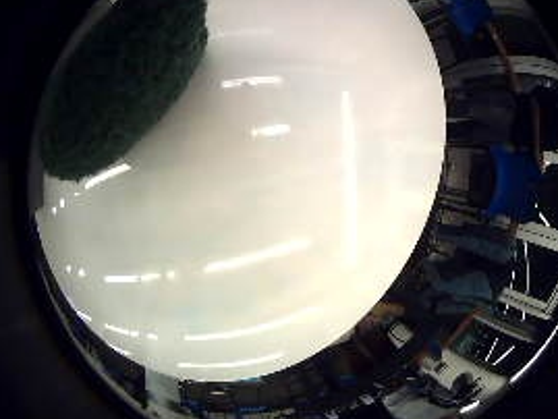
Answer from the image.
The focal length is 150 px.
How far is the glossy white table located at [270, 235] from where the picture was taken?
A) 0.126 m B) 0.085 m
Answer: A
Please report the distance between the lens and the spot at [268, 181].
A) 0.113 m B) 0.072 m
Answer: A
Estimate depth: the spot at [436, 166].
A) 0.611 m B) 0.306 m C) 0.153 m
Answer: C
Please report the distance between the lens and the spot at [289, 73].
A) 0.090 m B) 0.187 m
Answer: A
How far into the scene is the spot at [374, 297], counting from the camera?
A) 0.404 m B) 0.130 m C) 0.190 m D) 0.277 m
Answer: C
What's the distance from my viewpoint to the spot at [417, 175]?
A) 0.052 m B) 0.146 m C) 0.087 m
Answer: B
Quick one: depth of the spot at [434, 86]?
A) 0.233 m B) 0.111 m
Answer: B
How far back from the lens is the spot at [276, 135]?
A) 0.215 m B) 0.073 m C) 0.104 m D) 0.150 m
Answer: C
